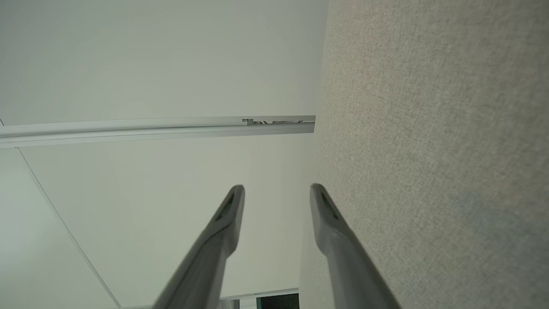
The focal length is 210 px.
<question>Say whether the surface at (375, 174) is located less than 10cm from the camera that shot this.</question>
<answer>No.</answer>
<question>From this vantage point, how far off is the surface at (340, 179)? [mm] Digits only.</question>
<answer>293</answer>
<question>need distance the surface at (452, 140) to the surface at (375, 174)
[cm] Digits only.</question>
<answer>8.4</answer>
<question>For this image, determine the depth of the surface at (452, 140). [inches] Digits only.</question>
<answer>4.9</answer>
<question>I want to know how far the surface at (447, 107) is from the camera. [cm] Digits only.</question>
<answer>12.8</answer>
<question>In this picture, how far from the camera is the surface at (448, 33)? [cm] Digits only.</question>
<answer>12.6</answer>
